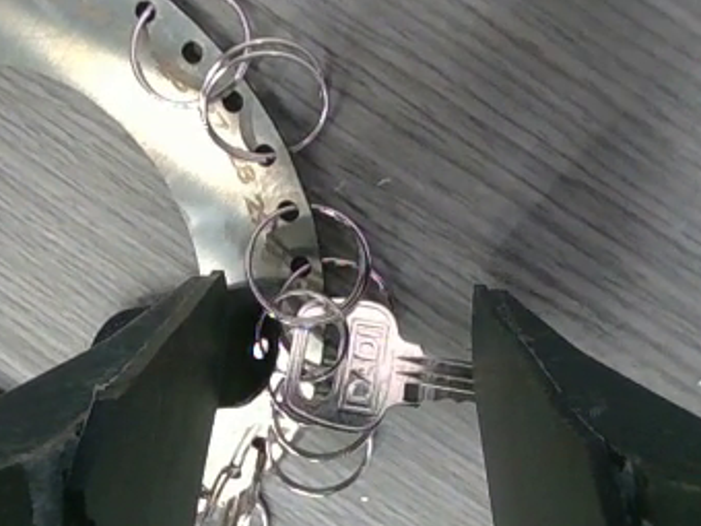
Prompt: How far apart are the fingertips and the small key at (382,374)? Tell me briefly.
Response: Around 2 cm to the small key at (382,374).

